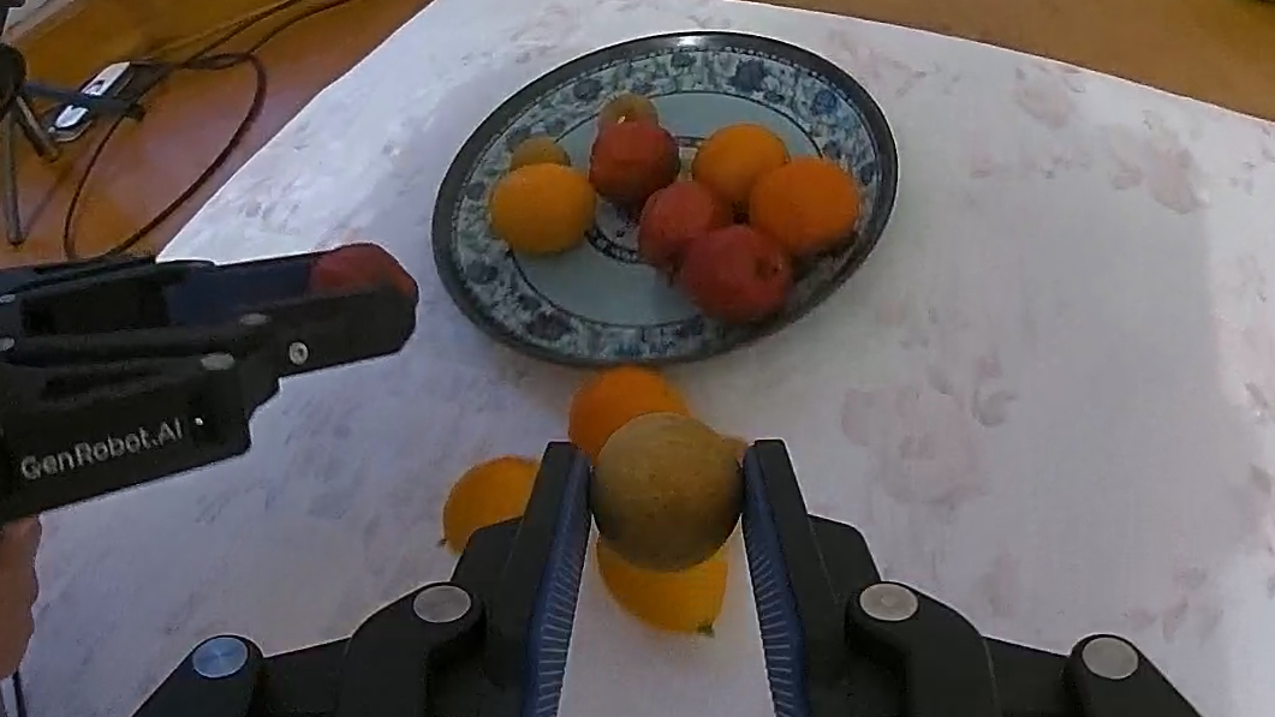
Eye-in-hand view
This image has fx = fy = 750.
- Does the plate seen at (591, 304) measure less than 90 mm from side to side?
(a) No (b) Yes
- (a) No
- Report the depth value at the plate seen at (591, 304).
(a) 2117 mm (b) 256 mm (c) 518 mm (d) 1047 mm
- (b) 256 mm
- If I'm looking through this camera, how far away is the brownish-green round fruit seen at (665, 494)?
(a) 183 mm (b) 111 mm
- (b) 111 mm
